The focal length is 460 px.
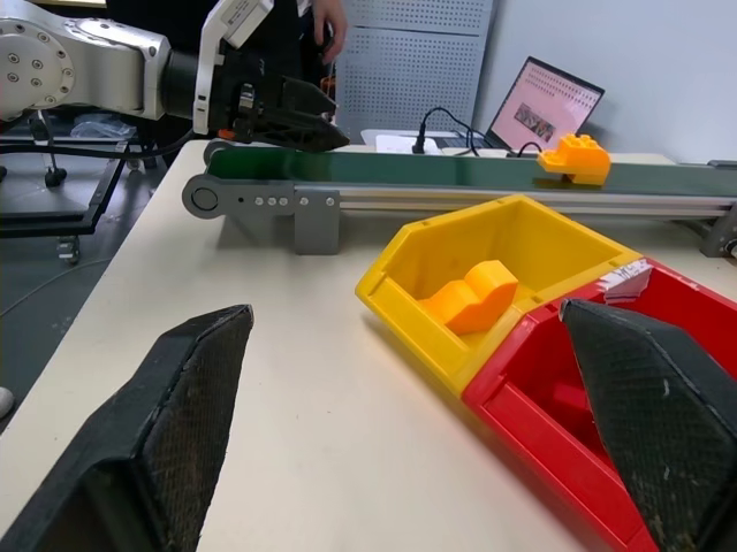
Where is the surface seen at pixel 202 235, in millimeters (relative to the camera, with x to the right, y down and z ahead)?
(-157, -40, 441)

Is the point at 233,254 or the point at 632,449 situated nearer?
the point at 632,449

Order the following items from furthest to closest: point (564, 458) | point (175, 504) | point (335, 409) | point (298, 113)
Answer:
point (298, 113) → point (335, 409) → point (564, 458) → point (175, 504)

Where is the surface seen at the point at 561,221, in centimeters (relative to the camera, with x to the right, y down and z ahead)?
(15.7, -4.4, 35.9)

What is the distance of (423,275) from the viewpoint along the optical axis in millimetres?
354

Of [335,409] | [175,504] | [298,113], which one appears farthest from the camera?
[298,113]

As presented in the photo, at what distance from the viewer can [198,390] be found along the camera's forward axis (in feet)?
0.238

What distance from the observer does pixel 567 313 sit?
10.2 cm

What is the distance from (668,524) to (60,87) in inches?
15.88

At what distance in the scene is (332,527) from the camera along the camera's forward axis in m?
0.223

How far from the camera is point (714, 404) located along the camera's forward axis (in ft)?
0.199

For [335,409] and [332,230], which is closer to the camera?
[335,409]

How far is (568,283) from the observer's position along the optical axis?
0.918 feet

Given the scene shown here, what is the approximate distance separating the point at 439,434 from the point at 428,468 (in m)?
0.025

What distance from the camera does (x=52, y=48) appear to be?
0.306 meters

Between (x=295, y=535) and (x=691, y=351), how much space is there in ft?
0.673

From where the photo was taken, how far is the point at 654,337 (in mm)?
73

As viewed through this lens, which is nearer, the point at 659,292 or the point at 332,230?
the point at 659,292

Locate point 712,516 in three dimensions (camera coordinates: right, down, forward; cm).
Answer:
(4.8, 3.3, 6.2)

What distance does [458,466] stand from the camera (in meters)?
0.253

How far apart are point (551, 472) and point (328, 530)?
4.39 inches

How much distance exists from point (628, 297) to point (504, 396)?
0.133m

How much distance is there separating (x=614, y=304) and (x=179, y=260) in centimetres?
34.9
